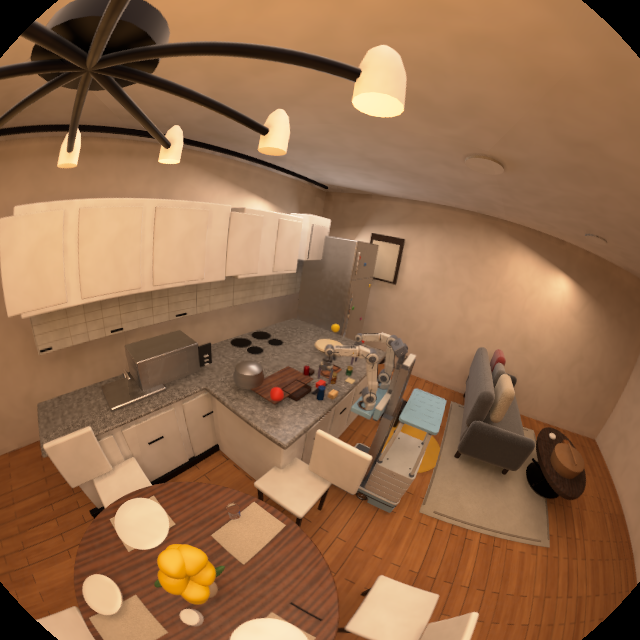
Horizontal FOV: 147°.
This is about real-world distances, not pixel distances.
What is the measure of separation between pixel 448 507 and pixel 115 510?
9.410 ft

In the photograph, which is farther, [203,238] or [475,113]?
[203,238]

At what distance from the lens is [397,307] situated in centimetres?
447.5

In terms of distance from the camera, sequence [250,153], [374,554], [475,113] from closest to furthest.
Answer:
1. [475,113]
2. [374,554]
3. [250,153]

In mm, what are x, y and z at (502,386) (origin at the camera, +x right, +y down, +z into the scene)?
(2105, 767, 2268)

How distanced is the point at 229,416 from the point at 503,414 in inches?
113.55

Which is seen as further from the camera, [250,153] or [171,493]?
[250,153]

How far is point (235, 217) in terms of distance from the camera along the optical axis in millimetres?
2085

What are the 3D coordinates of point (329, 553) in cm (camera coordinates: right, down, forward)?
(7.8, 191.8, 140.9)

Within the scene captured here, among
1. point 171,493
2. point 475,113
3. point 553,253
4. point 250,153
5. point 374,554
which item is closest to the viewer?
point 475,113

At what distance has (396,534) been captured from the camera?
5.233 ft

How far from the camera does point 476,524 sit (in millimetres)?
1564

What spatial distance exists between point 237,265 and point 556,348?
5.021 m

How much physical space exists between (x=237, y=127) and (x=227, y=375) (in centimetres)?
231.4

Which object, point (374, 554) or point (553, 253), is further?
point (553, 253)

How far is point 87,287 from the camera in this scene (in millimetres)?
1159

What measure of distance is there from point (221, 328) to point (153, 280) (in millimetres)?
2080

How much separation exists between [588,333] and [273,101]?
5.378 metres

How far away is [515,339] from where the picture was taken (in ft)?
10.972

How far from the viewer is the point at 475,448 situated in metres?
2.232

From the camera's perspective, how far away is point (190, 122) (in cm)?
148.3

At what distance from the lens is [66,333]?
1343 millimetres

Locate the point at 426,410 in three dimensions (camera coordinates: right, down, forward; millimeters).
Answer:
(823, 700, 1720)
